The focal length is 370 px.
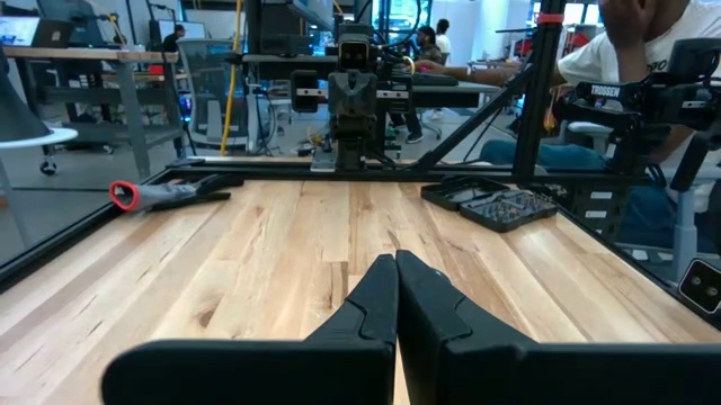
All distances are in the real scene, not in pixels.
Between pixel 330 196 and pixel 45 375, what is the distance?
466mm

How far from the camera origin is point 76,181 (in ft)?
9.999

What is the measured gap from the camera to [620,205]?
0.791 meters

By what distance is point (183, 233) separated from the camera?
1.755ft

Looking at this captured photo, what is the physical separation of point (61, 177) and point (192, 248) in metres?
3.618

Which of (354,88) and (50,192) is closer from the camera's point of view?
(354,88)

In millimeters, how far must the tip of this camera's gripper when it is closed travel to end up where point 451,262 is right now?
380

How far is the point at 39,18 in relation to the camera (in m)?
2.722

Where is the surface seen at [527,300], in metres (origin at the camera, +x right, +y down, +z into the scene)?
(0.181, 0.104, 0.400)

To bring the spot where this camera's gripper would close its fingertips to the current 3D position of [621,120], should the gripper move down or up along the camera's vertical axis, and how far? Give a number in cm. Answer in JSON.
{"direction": "up", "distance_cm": 15.0}

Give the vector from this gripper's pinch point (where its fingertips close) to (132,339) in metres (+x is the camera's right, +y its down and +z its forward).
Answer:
(-0.223, 0.104, 0.224)

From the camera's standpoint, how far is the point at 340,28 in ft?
2.000

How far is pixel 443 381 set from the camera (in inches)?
2.43

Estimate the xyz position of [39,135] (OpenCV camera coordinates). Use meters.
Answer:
(-1.448, -0.317, 1.618)

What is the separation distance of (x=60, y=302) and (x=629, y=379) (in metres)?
0.497

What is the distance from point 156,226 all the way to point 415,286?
57.5cm

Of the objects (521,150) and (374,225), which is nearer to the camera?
(374,225)

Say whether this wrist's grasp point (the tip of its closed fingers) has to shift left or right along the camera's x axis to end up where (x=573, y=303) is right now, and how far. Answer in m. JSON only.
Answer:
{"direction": "right", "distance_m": 0.221}

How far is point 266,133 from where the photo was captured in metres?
2.613

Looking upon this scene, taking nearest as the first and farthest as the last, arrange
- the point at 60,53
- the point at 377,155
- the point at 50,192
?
the point at 377,155
the point at 60,53
the point at 50,192

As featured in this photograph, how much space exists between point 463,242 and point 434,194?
0.160 meters

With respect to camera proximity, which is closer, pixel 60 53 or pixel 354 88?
pixel 354 88

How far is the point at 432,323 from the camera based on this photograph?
0.066m

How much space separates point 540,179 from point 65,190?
3.509 metres

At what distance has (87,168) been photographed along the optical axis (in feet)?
11.223

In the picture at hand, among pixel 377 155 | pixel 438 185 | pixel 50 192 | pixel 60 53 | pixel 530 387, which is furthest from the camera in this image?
pixel 50 192

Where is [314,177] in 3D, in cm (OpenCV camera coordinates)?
(-10.2, -6.1, 77.0)
